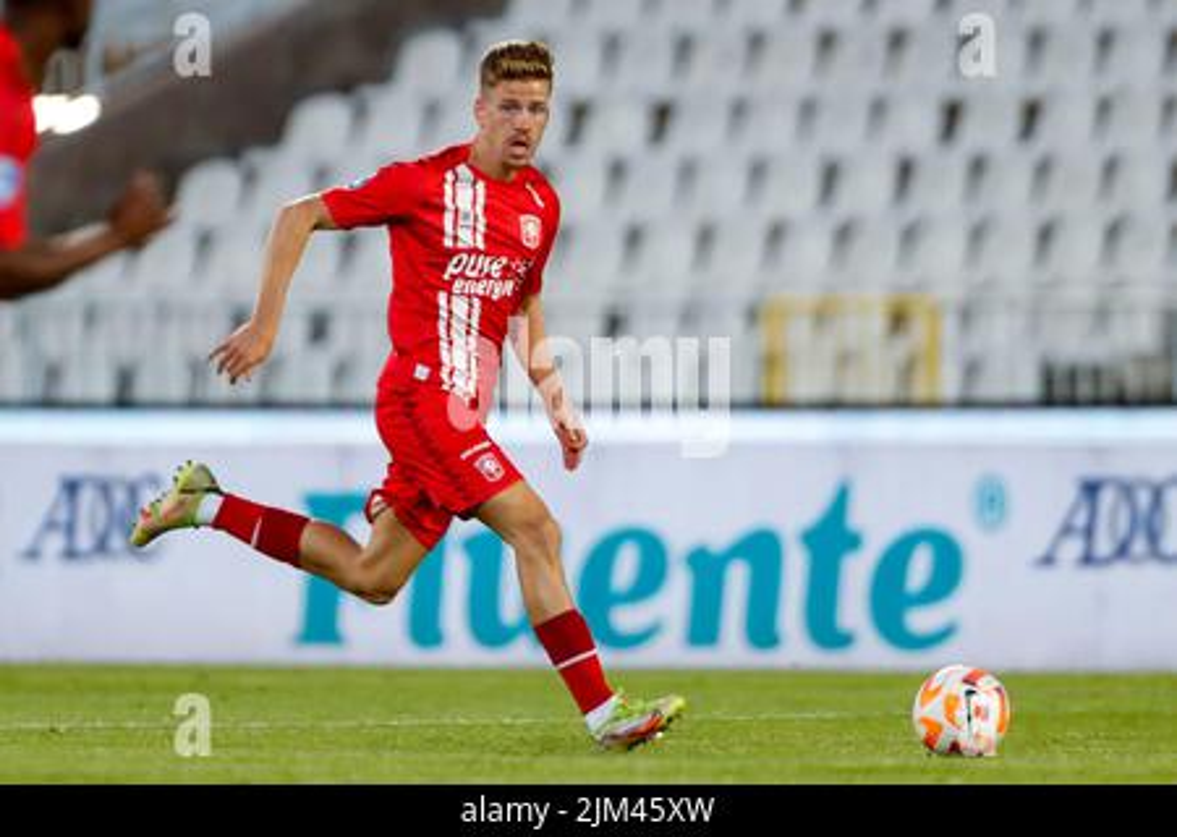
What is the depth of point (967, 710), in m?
9.328
